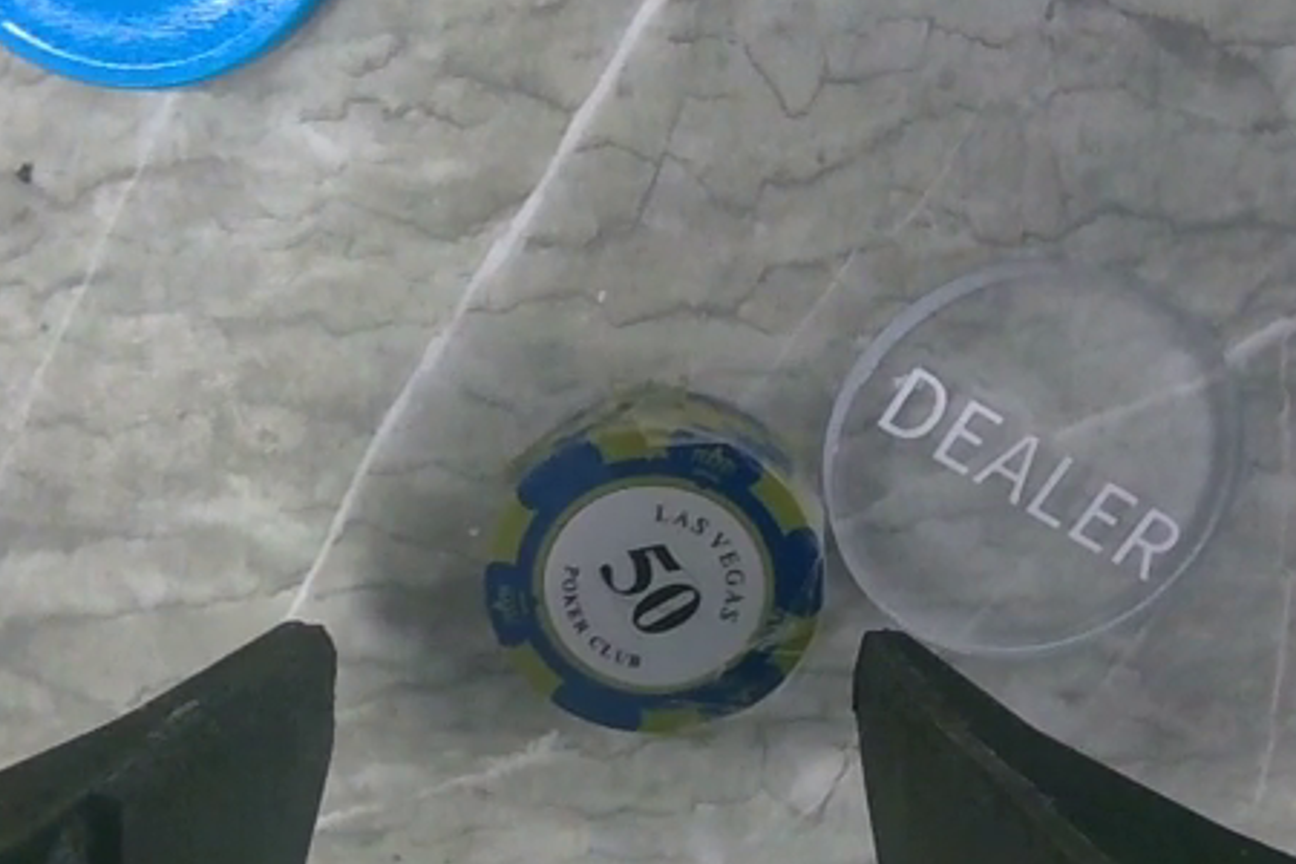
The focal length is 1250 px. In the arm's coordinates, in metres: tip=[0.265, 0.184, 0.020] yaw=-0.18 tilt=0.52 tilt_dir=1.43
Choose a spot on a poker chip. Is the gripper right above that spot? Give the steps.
Poker chip: at (660, 542)
Where the gripper would land: (588, 649)
Gap right in the image: about 0.009 m
Gap up in the image: about 0.014 m
Image right, in the arm's axes = (cos(yaw), sin(yaw)) = (cos(-0.18), sin(-0.18)) = (0.984, -0.179)
Image up, in the arm's axes = (-sin(yaw), cos(yaw)) = (0.179, 0.984)
Move = gap right * image right + gap up * image up = 0.009 * (0.984, -0.179) + 0.014 * (0.179, 0.984) = (0.011, 0.012) m
Target = tip + move = (0.265, 0.184) + (0.011, 0.012) = (0.276, 0.196) m
Distance to move = sqrt(0.011^2 + 0.012^2) = 0.016 m
Lined up (within 0.02 m)? 0.016 < 0.02, so yes
